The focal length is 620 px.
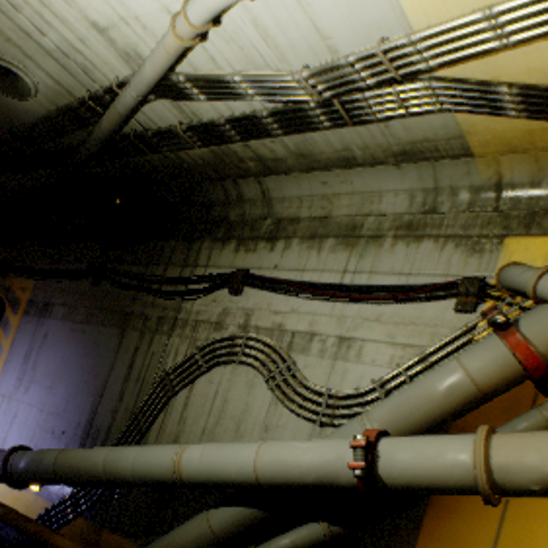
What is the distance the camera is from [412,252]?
7716mm

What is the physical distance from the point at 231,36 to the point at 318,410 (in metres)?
3.99

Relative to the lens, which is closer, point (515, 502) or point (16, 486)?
point (515, 502)

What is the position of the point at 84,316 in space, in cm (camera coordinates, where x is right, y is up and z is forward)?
(-322, -74, 1025)

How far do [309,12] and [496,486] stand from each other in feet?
13.9

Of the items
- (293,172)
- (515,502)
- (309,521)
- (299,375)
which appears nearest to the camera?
(515,502)

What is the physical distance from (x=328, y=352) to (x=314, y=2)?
362 centimetres

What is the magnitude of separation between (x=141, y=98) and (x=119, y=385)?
4.10 meters

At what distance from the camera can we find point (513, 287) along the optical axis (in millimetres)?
6287

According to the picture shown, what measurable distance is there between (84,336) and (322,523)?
18.3 ft

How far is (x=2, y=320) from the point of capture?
1152 cm

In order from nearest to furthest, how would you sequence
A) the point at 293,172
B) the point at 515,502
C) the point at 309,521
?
the point at 515,502 → the point at 309,521 → the point at 293,172

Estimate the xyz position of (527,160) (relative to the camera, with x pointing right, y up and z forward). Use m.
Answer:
(2.42, 1.02, 7.21)

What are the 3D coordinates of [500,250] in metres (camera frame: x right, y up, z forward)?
(2.24, 0.15, 7.22)

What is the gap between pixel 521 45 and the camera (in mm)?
5902

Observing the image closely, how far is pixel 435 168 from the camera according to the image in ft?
25.3

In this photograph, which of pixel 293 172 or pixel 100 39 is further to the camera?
pixel 293 172

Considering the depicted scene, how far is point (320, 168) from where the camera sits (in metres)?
8.36

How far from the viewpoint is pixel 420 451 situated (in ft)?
17.5

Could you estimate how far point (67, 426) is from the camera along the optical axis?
9315 millimetres

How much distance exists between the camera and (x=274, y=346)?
7954 millimetres

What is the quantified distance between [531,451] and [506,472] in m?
0.24

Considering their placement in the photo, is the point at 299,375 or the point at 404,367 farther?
the point at 299,375
